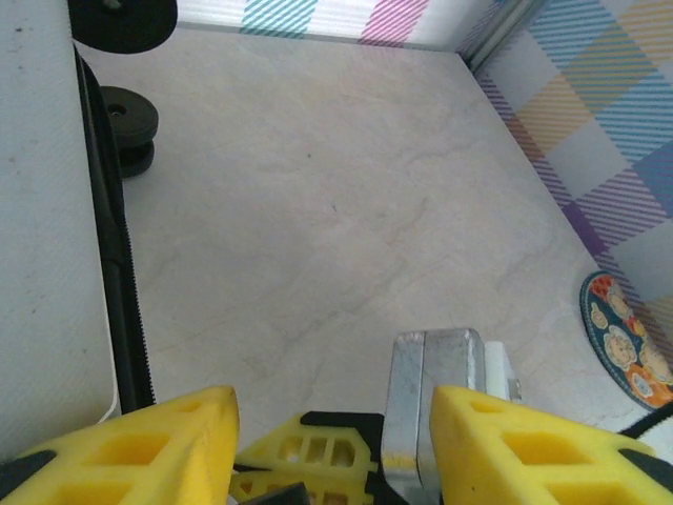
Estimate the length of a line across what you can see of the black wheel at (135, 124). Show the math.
Real size ≈ 4.5 cm
Edges: (126, 89), (141, 145)
Size in pixels = √((141 − 126)² + (145 − 89)²) = 58 px
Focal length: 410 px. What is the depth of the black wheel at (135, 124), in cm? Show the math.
Depth = focal length × real size ÷ size in pixels = 410 × 4.5 ÷ 58 = 31.8 cm
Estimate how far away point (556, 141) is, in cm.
64.2
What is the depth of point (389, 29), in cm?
57.5
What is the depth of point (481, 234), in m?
0.479
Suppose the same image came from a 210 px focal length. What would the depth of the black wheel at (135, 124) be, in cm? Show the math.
Depth = focal length × real size ÷ size in pixels = 210 × 4.5 ÷ 58 = 16.3 cm
